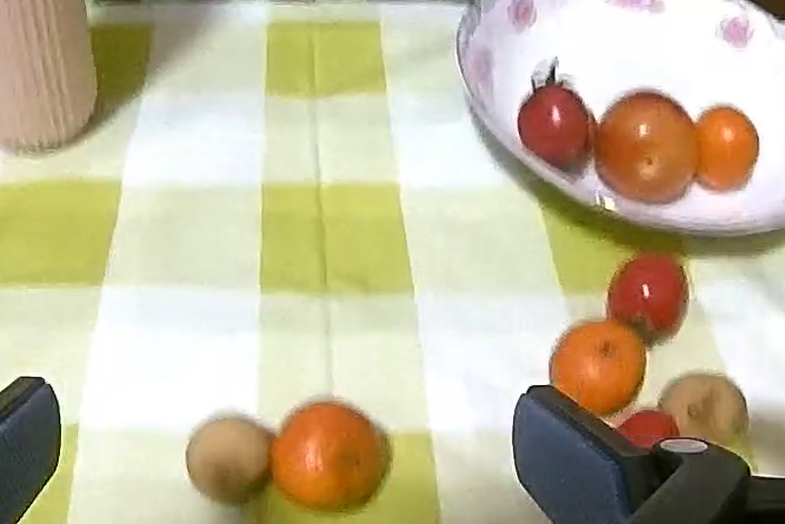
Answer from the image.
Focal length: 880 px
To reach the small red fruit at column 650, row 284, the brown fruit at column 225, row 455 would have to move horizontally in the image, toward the right.
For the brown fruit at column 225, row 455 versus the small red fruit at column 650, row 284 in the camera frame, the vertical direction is down.
